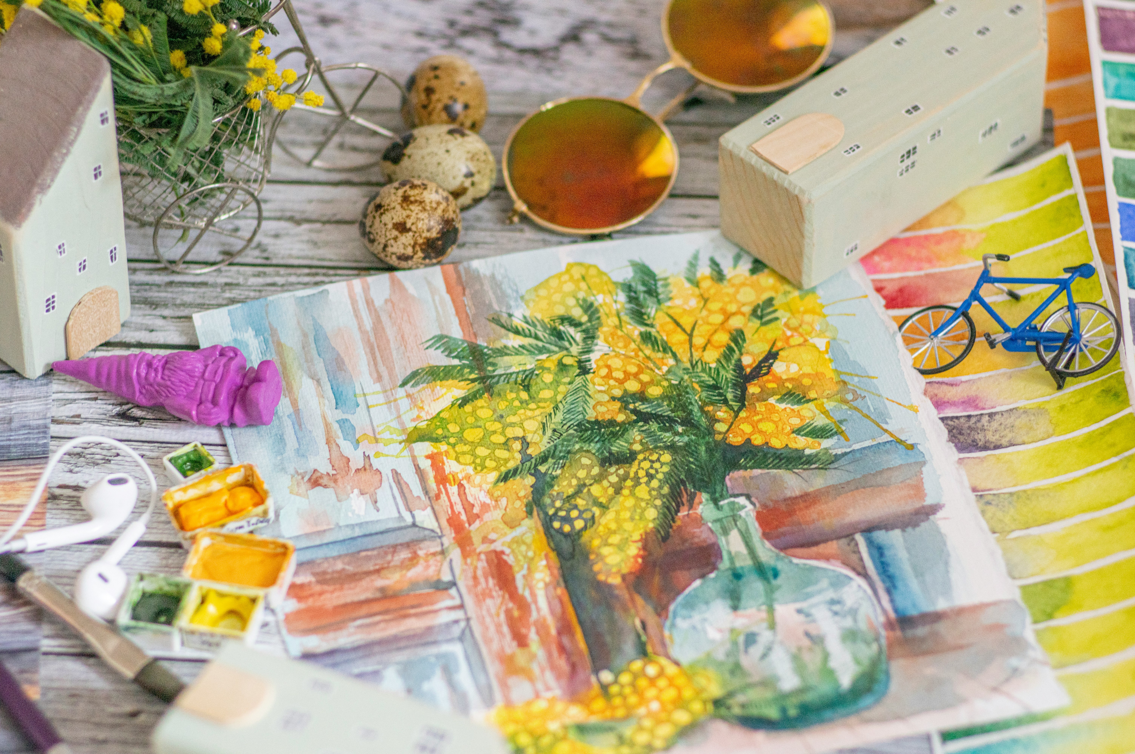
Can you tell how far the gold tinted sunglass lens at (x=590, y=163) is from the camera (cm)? 48.2
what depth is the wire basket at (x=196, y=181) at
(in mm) 443
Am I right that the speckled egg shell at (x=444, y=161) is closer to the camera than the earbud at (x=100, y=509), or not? no
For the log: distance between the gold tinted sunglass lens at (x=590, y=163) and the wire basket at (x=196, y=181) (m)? 0.117
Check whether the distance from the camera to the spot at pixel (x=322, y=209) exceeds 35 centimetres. yes
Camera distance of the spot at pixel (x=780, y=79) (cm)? 50.0
